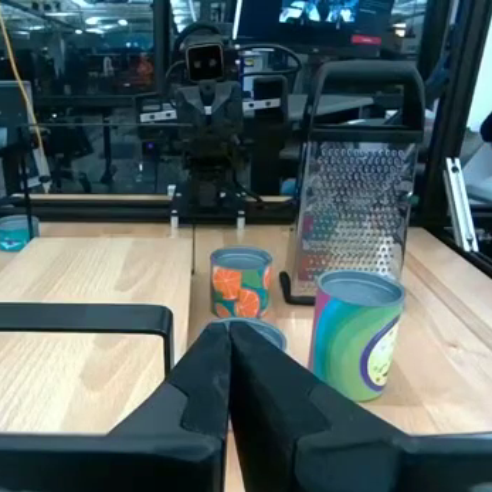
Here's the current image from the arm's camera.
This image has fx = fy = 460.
> From the wrist camera's view, which side of the grater faces away from the gripper: left or right?
Right
> Does moving the grater to the image centre require increasing its x-coordinate?
No
